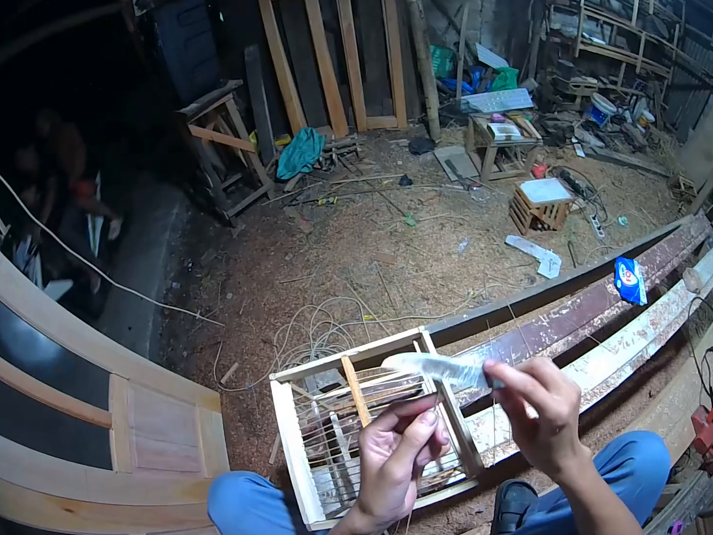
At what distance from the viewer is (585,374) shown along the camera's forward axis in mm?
575

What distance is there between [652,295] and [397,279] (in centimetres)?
152.8

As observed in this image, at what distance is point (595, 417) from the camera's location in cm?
76.4

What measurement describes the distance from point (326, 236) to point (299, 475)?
4.971ft

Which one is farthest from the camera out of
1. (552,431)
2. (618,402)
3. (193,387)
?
(193,387)

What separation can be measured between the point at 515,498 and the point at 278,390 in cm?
55.3

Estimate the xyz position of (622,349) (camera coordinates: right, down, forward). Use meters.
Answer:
(0.746, 0.230, 0.573)

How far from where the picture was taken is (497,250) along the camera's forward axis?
148.1 cm

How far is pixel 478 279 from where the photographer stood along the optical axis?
1415 mm

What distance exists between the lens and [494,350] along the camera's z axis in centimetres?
65.5

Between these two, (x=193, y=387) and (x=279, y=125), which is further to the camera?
(x=279, y=125)

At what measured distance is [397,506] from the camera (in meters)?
0.20

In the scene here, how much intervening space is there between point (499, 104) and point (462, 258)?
160.0 cm

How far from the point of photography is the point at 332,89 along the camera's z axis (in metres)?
2.14

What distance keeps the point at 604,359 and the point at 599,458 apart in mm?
455

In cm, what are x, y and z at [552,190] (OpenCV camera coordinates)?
(102.4, -42.2, 130.8)

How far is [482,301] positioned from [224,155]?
2006mm

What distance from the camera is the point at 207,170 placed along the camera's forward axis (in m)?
1.79

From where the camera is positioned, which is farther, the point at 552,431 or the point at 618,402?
the point at 618,402

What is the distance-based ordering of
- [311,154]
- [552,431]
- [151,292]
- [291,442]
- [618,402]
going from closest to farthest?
[552,431] < [291,442] < [618,402] < [151,292] < [311,154]

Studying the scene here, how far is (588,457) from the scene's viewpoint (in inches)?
7.46

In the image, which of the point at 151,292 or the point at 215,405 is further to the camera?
the point at 151,292

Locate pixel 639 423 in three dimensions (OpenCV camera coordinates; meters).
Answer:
(0.749, 0.419, 0.443)
